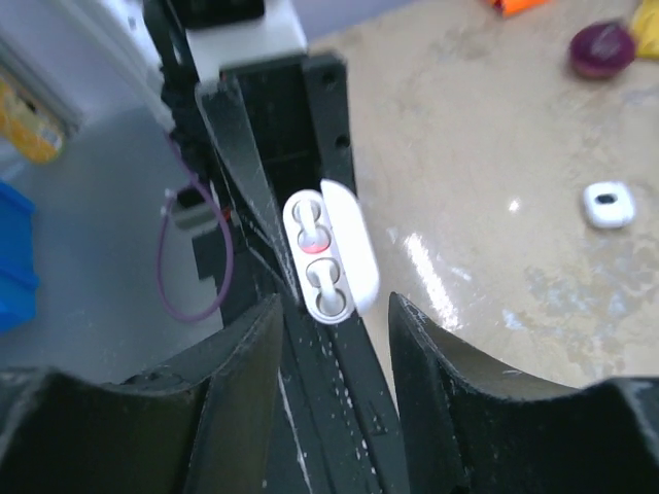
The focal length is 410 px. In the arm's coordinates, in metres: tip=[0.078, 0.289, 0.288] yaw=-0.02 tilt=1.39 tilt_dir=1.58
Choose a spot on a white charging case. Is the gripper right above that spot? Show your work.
White charging case: at (610, 206)
Going straight down, the gripper lands at: (388, 410)
Gap right in the picture ≈ 0.244 m
Gap up in the picture ≈ 0.189 m
Picture right, in the arm's axes = (cos(yaw), sin(yaw)) = (cos(-0.02), sin(-0.02)) = (1.000, -0.020)
Picture up, in the arm's axes = (-sin(yaw), cos(yaw)) = (0.020, 1.000)
Move = gap right × picture right + gap up × picture up = 0.244 × (1.000, -0.020) + 0.189 × (0.020, 1.000) = (0.248, 0.184) m
Target = tip + move = (0.078, 0.289) + (0.248, 0.184) = (0.326, 0.473) m
Distance to move = √(0.248² + 0.184²) = 0.309 m
Lined up (within 0.02 m)? 0.309 ≥ 0.02, so no
